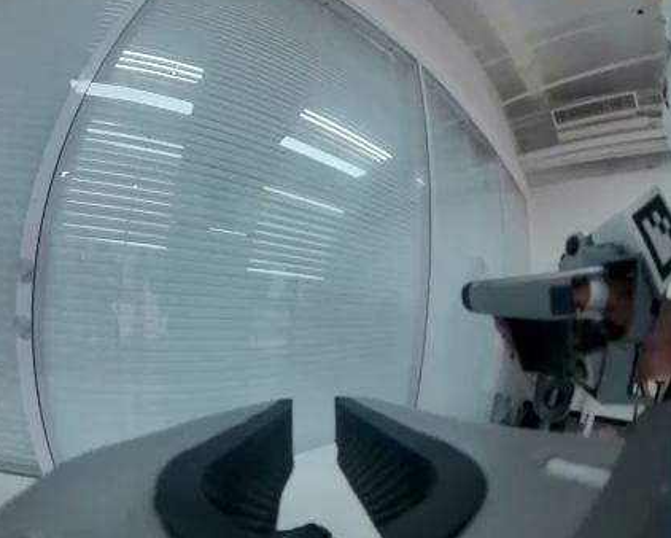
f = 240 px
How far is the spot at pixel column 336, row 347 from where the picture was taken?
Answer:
71.8 cm
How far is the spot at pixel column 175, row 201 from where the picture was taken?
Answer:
45.6 cm
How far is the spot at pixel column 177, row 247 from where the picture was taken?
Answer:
45.7 cm
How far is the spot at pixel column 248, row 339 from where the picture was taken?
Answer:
55.1 cm
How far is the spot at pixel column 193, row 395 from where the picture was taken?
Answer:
45.8 cm
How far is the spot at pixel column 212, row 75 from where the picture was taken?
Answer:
50.6 cm
